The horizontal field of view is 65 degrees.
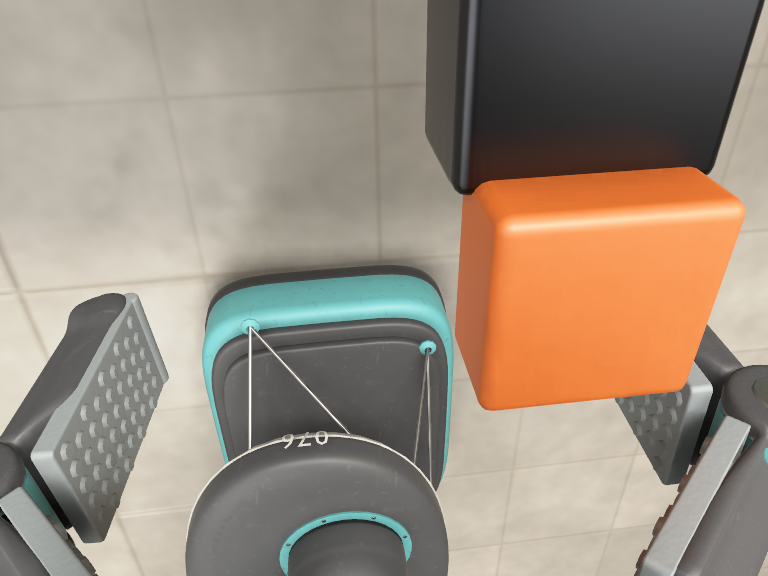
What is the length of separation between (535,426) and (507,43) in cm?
135.7

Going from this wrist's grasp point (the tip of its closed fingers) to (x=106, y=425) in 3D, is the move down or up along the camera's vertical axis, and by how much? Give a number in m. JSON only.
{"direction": "down", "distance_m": 0.020}

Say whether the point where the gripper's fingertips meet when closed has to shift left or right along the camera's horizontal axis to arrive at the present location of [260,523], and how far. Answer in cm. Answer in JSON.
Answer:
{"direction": "left", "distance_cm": 15.0}

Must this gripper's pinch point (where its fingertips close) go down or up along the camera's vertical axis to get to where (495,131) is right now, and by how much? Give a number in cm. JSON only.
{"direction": "up", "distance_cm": 2.4}

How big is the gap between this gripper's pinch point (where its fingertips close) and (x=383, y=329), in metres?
0.792

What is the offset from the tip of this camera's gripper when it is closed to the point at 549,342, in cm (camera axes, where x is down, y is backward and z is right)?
(0.1, 6.0, 2.4)

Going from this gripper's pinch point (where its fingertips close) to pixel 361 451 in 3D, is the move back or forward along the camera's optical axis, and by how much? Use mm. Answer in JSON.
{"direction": "forward", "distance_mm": 599}

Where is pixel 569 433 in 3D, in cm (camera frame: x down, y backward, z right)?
(33.0, -136.8, 42.1)

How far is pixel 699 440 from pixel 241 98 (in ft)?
2.814

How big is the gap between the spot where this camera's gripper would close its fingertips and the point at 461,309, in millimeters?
51

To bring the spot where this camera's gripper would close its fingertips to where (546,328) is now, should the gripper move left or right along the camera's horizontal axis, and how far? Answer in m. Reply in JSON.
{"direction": "right", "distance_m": 0.024}

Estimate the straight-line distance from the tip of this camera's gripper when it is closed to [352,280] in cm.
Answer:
84.9

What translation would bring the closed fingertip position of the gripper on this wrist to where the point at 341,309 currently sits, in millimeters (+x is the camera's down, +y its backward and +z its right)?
(28, -792, -62)

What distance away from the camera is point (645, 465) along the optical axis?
4.822 ft

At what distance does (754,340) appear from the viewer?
1274 mm

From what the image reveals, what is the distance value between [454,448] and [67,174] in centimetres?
93.7

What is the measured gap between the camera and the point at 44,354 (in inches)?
42.12

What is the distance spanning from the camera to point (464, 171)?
74 mm

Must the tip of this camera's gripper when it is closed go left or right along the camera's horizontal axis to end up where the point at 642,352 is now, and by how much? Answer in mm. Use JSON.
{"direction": "right", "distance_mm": 37}

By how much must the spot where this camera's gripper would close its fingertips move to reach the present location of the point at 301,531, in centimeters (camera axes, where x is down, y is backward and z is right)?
(30.1, -62.3, -10.0)
